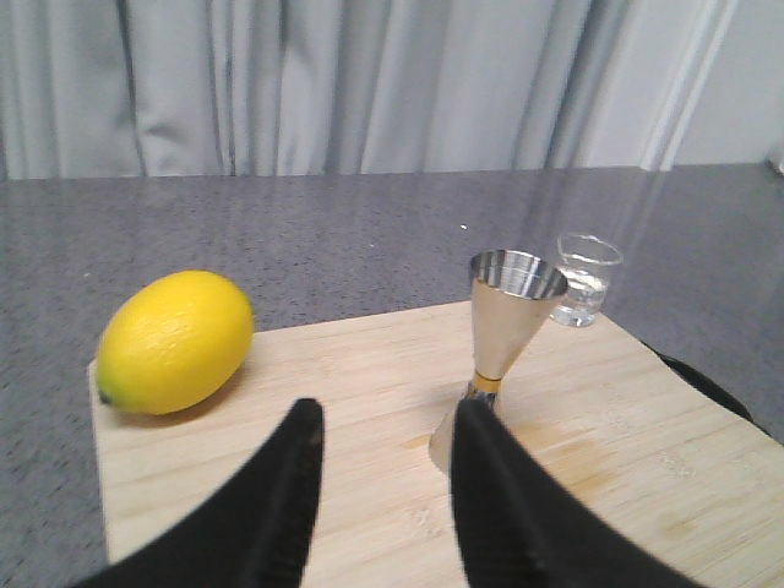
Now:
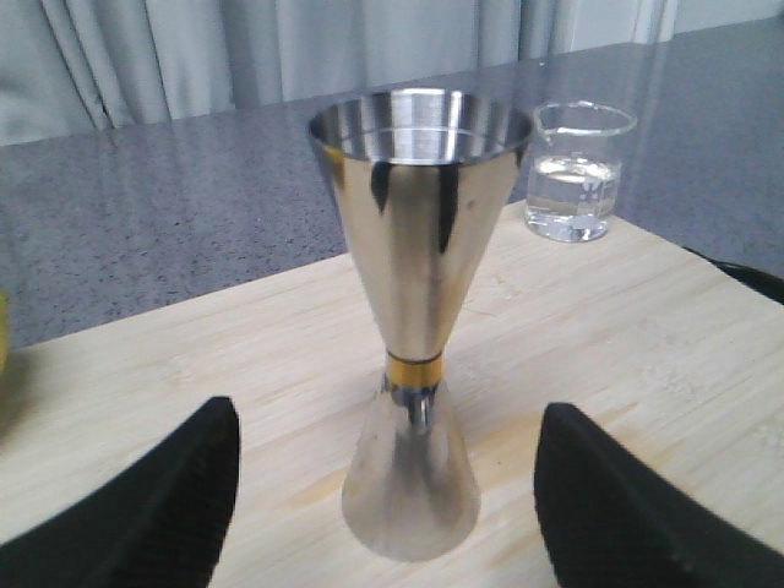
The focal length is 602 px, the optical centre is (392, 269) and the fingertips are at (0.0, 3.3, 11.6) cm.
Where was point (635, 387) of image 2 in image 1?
[595, 420]
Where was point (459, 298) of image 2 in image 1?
[519, 353]
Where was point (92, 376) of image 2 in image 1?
[276, 361]
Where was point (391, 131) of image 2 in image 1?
[502, 268]
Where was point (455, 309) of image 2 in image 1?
[515, 358]
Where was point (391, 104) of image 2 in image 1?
[505, 255]
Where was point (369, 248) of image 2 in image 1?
[486, 323]
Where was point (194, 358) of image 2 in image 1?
[335, 359]
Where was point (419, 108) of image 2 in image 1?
[518, 260]
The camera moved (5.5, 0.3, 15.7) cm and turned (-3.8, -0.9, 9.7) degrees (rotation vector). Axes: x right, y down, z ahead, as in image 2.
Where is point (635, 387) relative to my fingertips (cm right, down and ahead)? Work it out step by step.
Match in image 1: (595, 420)
Lens distortion: small
Without the rotation = (595, 420) rotated by (3.8, 0.9, -9.7) degrees = (622, 342)
Disparity in y = 342 - 387 = -45 px
Pixels from centre = 342 - 269 = 73 px
Depth = (focal length · move down - pixels from centre · move ahead) / disparity = (602 · 0.3 - 73 · 15.7) / (-45) = (180.6 - 1146.1) / (-45) = -965.5 / (-45) = 21.5 cm
Right of the camera = (x - centre x) · depth / focal length = (635 - 392) · 21.5 / 602 = 8.7 cm
Down from the camera = (y - centre y) · depth / focal length = (387 - 269) · 21.5 / 602 = 4.2 cm
Offset = (right, down, depth) - fingertips = (8.7, 4.2, 21.5) - (0.0, 3.3, 11.6) = (8.7, 0.9, 9.9) cm
Is that point where the fingertips would close? no
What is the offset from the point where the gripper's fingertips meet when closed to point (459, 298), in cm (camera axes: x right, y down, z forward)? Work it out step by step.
Match in image 1: (519, 353)
Lens distortion: small
Without the rotation = (519, 353) rotated by (3.8, 0.9, -9.7) degrees = (537, 290)
Disparity in x = 537 - 459 = 78 px
Pixels from centre = 537 - 392 = 145 px
Depth = (focal length · move right - pixels from centre · move ahead) / disparity = (602 · 5.5 - 145 · 15.7) / 78 = (3311 - 2276.5) / 78 = 1034.5 / 78 = 13.3 cm
Right of the camera = (x - centre x) · depth / focal length = (459 - 392) · 13.3 / 602 = 1.5 cm
Down from the camera = (y - centre y) · depth / focal length = (298 - 269) · 13.3 / 602 = 0.6 cm
Offset = (right, down, depth) - fingertips = (1.5, 0.6, 13.3) - (0.0, 3.3, 11.6) = (1.5, -2.7, 1.7) cm
Is that point where the fingertips would close? no
